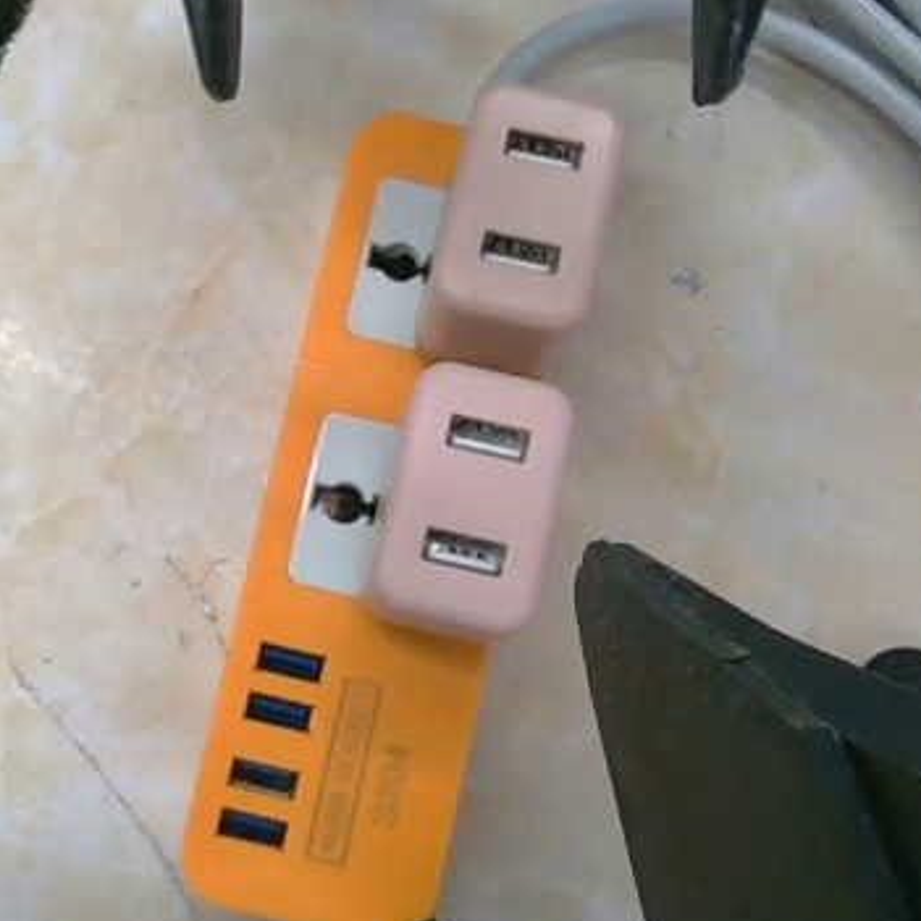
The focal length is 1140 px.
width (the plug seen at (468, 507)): 2.5 centimetres
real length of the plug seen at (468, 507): 4.1 centimetres
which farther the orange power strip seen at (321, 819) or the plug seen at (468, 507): the orange power strip
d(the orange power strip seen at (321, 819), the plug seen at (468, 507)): 7.4 centimetres
